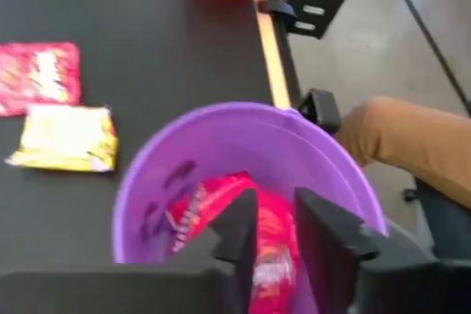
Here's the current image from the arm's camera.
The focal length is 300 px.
How much more must the gripper move forward for its fingers to be level with the red packet at pixel (35, 68)? Measure in centimetres.
20.0 centimetres or so.
How far ahead of your fingertips is the yellow candy packet at pixel (68, 142), counting only the way the gripper faces? Measure in centimetres.
Roughly 14.1 centimetres ahead of the tips.
I'm aiming for the red packet at pixel (35, 68): left or right from here?
The red packet at pixel (35, 68)? left.
Compared with the jaws, is the yellow candy packet at pixel (68, 142) on the left or the right?
Left, no doubt.
Is the red packet at pixel (35, 68) higher or lower than the gripper's aim point in the wrist camera, and by what distance? Measure in centimetres.
The red packet at pixel (35, 68) is 3.5 centimetres up.
